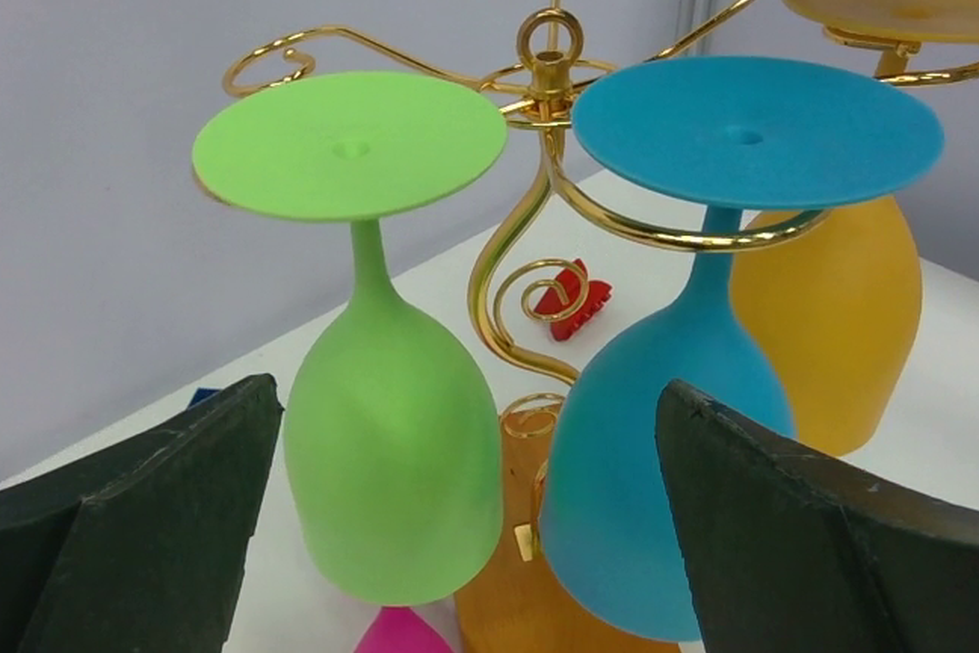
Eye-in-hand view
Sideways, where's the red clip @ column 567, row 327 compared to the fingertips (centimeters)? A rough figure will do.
right 9cm
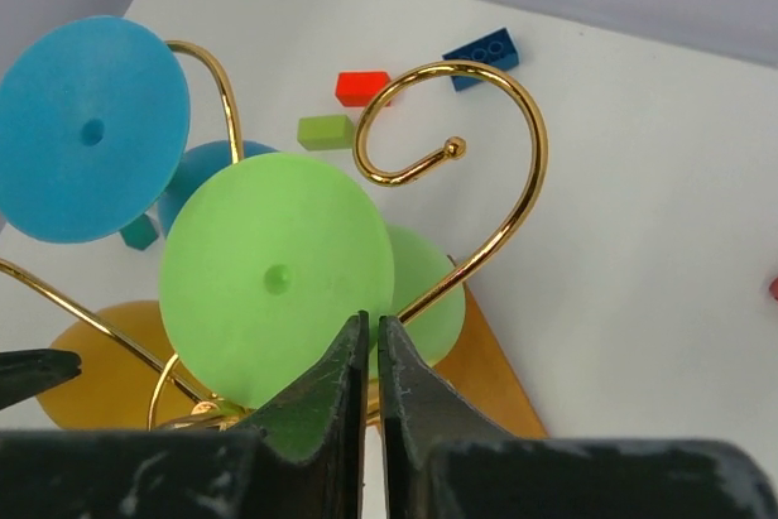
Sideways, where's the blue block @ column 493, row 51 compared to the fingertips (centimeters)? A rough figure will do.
right 10cm
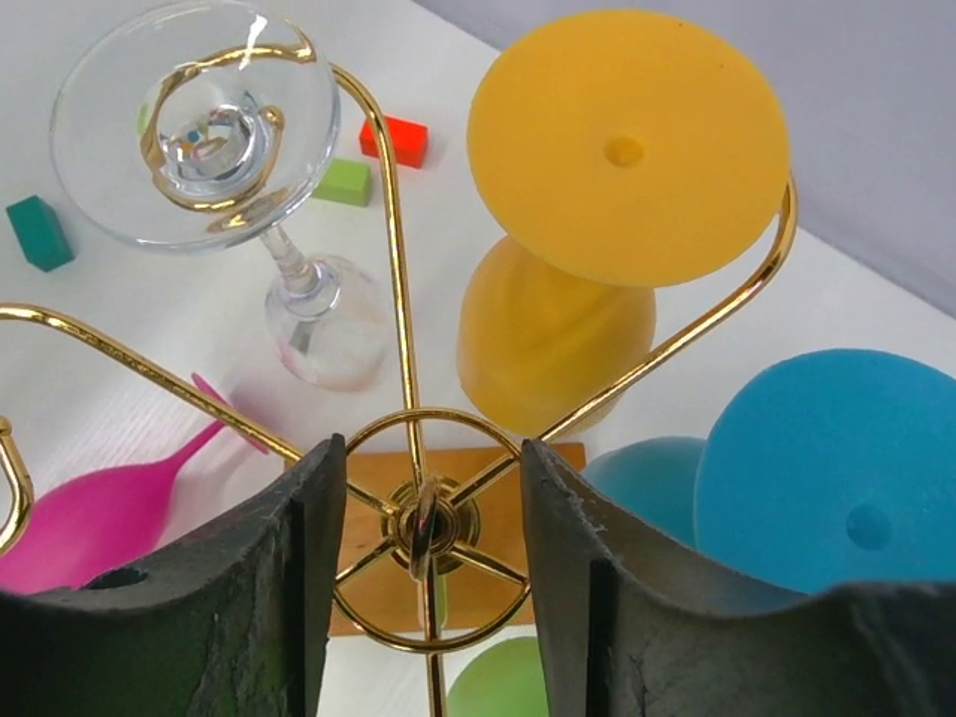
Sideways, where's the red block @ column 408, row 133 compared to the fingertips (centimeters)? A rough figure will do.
left 3cm
